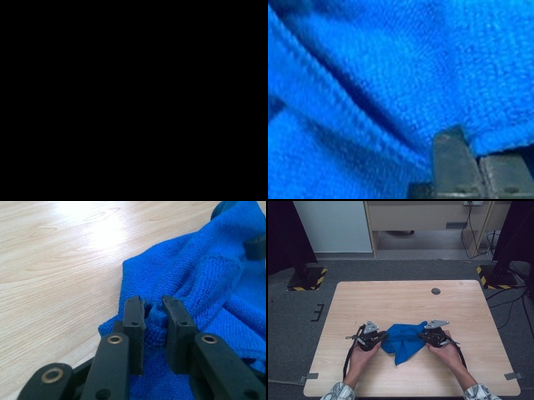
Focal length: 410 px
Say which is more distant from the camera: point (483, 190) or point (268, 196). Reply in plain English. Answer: Point (268, 196) is further away.
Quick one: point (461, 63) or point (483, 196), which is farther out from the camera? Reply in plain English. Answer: Point (461, 63), it's more distant.
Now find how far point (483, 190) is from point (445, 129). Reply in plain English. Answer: Somewhere around 2.5 centimeters.
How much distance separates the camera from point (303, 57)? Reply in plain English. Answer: Close to 10.3 centimeters.
